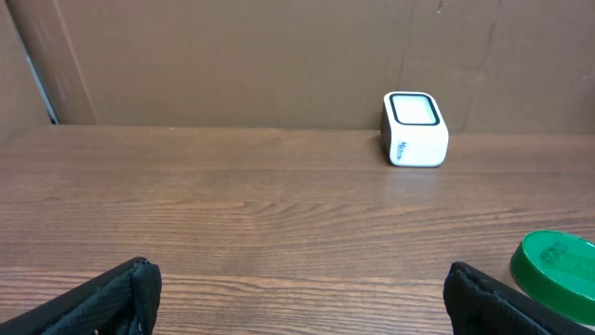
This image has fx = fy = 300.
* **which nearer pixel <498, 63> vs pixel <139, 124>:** pixel <498, 63>
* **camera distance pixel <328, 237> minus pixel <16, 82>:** -25.5 cm
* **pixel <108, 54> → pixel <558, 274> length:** 75.8 cm
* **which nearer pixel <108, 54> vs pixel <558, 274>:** pixel <558, 274>
